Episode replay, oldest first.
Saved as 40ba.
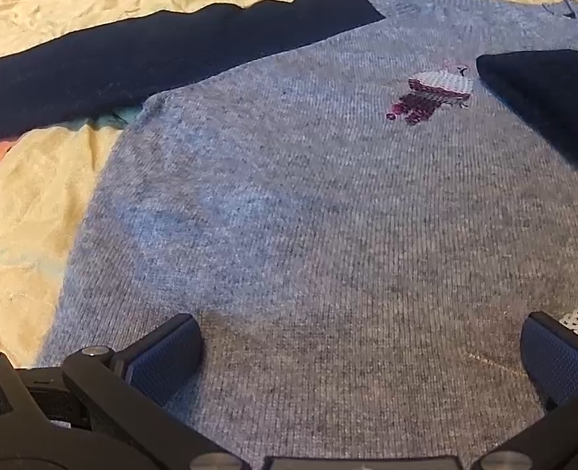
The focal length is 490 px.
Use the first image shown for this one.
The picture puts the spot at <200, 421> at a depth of 13cm.
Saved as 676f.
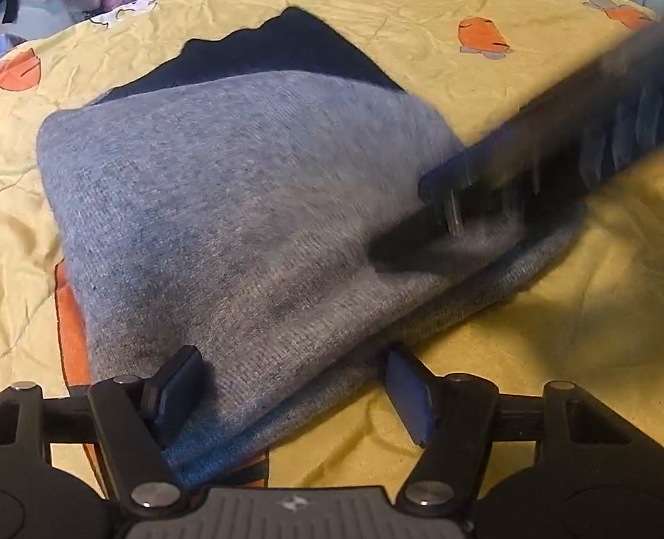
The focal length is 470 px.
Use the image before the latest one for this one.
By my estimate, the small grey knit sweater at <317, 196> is 19cm from the camera.
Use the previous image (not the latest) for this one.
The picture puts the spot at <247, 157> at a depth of 21cm.
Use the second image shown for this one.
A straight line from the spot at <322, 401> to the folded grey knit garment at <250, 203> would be 9cm long.
